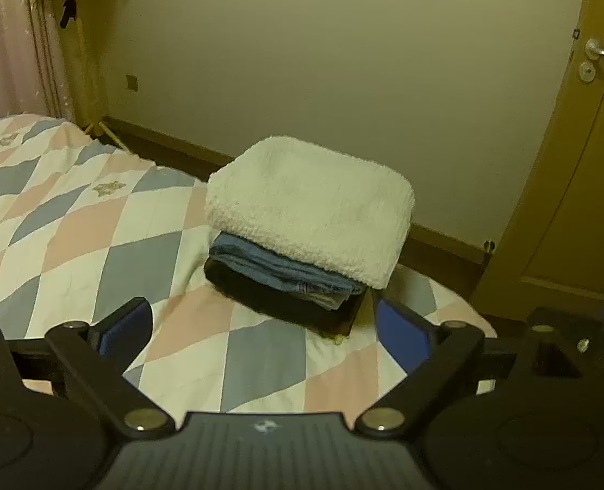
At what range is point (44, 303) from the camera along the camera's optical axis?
1.905 ft

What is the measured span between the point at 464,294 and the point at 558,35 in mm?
1007

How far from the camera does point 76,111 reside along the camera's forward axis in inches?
73.26

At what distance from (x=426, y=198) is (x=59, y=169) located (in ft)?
4.36

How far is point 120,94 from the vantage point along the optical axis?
1993 mm

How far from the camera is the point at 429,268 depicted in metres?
1.60

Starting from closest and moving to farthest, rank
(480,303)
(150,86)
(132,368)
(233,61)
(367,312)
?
1. (132,368)
2. (367,312)
3. (480,303)
4. (233,61)
5. (150,86)

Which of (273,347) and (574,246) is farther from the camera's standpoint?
(574,246)

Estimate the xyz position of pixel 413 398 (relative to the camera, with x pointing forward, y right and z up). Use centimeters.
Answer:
(7.2, 2.2, -3.0)

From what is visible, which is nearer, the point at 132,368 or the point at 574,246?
the point at 132,368

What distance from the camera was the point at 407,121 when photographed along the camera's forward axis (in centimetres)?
143.5

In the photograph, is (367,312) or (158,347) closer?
(158,347)

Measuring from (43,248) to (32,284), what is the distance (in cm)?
7.6

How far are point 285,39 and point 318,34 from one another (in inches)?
5.64

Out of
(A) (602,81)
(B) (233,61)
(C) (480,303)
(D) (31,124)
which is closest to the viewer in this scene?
(A) (602,81)

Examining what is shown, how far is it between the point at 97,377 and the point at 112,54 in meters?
2.26

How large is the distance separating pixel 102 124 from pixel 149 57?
0.46 m

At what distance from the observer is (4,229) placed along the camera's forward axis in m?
0.70

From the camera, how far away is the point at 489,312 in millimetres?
1411

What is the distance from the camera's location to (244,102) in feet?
5.59

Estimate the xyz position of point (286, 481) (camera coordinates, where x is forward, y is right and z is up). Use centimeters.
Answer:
(5.1, -0.2, -3.4)

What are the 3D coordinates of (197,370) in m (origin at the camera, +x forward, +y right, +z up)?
(0.557, -0.148, -0.184)

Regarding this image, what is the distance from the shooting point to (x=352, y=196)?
22.97 inches
